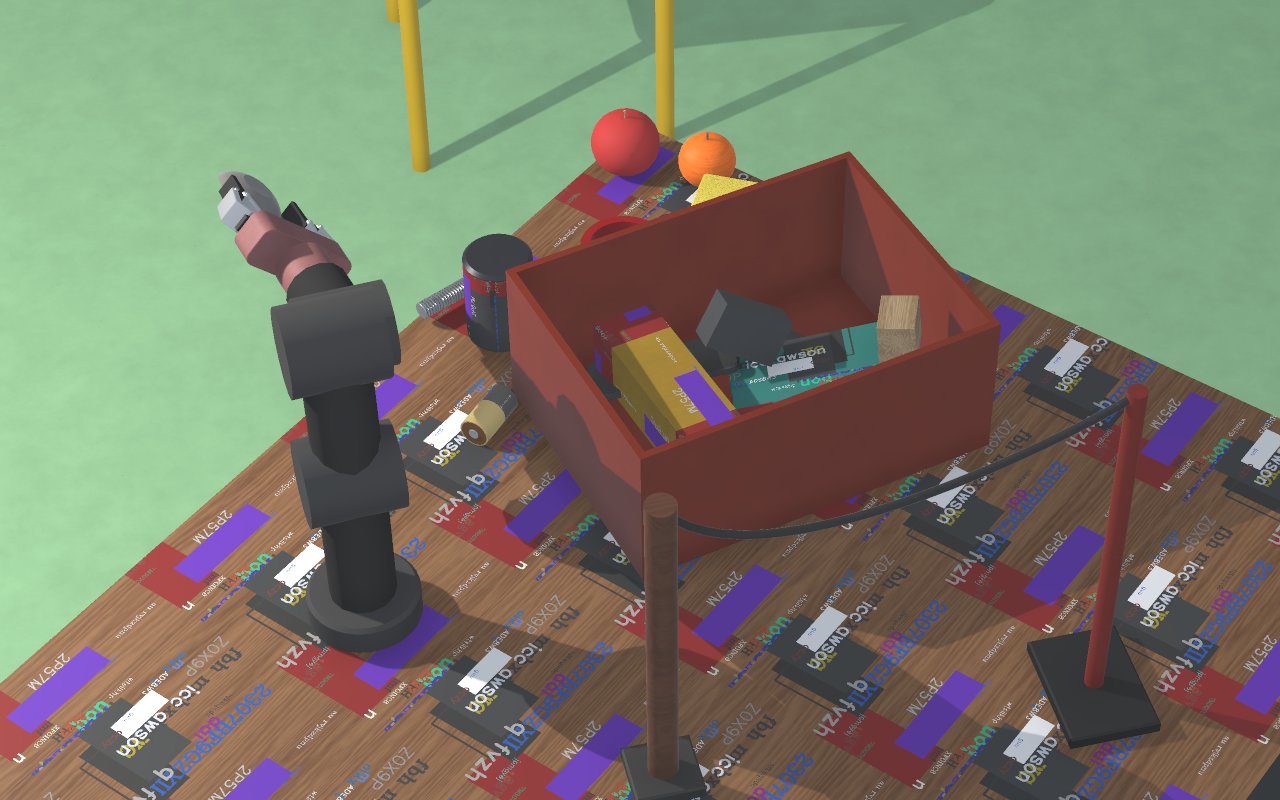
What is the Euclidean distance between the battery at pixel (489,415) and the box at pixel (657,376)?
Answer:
roughly 0.19 m
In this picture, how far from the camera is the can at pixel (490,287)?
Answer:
Maybe 3.04 m.
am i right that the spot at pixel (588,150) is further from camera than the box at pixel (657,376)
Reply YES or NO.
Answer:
YES.
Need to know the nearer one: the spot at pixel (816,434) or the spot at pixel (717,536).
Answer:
That's the spot at pixel (717,536).
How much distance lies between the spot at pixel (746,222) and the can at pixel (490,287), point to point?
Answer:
Straight line: 0.28 m.
